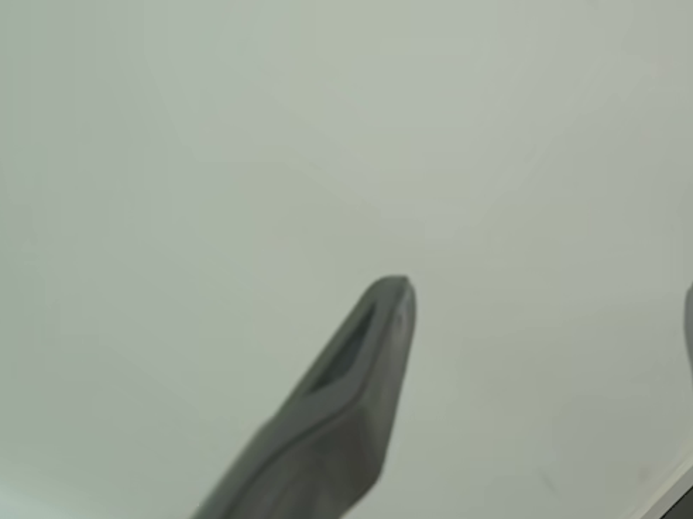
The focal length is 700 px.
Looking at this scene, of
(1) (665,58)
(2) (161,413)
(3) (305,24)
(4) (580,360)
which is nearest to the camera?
(1) (665,58)

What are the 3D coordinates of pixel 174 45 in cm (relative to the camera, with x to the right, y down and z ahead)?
(-15.0, -19.4, 69.3)

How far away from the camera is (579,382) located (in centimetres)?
75.8

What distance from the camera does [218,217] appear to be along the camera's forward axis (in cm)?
77.3

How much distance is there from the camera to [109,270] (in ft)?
2.770

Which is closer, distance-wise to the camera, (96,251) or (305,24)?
(305,24)

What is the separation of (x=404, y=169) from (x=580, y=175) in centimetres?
17.2

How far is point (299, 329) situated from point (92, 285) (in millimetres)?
228

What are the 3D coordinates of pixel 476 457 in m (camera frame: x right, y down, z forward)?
(0.155, 0.247, 0.851)

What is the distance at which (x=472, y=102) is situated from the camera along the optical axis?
634 mm

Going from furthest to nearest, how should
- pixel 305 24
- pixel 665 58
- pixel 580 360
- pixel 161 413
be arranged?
pixel 161 413
pixel 580 360
pixel 305 24
pixel 665 58

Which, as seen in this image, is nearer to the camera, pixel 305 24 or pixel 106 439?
pixel 305 24

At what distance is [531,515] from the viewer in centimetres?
88.0

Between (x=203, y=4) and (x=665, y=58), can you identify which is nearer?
(x=665, y=58)

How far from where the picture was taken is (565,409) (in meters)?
0.782

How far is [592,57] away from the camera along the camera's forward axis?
58.0cm

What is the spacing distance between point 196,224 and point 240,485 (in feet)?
2.370

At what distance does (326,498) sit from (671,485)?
2.779ft

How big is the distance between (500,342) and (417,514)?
307mm

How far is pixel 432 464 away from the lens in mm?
876

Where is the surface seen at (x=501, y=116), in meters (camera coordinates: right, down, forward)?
(0.139, -0.134, 0.632)

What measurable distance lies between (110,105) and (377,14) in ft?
0.912

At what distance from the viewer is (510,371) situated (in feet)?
2.541
